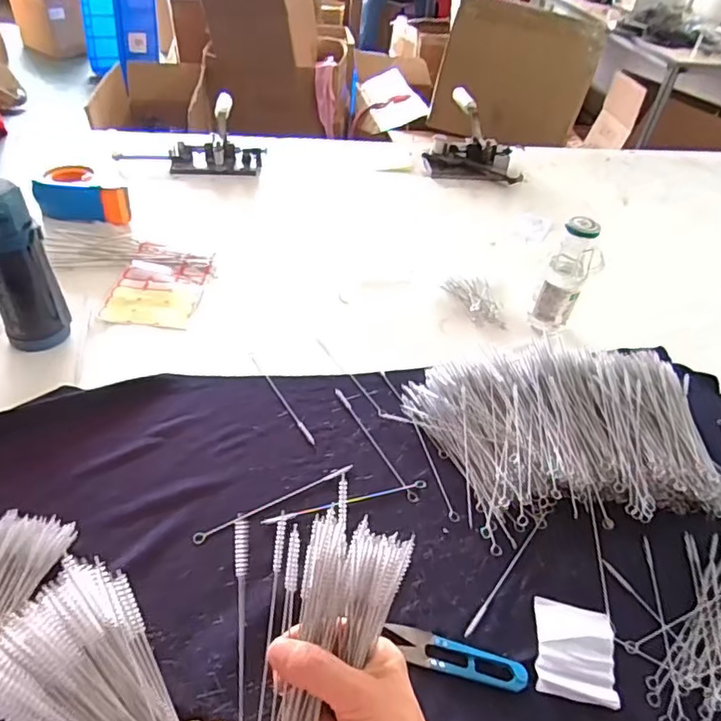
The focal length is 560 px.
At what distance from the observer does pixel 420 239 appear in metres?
0.935

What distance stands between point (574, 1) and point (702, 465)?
2.489 metres

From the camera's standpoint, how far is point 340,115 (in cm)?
209.5

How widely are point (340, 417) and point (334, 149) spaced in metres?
0.692

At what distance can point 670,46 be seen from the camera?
6.172 feet

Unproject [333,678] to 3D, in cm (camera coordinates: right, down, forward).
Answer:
(-1.5, 17.1, 30.0)

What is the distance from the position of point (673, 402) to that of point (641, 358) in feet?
0.229

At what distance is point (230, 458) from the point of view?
1.897 feet

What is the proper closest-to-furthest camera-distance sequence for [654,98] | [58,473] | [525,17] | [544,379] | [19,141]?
[58,473]
[544,379]
[525,17]
[654,98]
[19,141]

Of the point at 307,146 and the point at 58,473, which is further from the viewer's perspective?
the point at 307,146

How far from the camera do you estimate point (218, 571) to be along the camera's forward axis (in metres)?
0.497

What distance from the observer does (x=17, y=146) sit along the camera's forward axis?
2.086 m

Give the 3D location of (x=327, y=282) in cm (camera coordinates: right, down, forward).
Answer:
(-4.9, -11.3, 81.2)

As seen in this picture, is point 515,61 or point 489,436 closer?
point 489,436

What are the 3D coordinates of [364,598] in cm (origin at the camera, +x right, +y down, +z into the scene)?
(0.2, 13.8, 32.4)

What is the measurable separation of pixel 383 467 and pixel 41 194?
679 mm

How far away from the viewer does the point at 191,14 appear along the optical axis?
1.933 metres

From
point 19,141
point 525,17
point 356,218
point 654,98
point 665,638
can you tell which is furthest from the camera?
point 19,141

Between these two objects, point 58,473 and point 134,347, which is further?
point 134,347

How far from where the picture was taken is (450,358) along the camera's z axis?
0.681 meters

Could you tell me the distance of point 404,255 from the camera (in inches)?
34.83

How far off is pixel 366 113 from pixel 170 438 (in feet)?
5.855

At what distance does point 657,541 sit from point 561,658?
0.173 metres
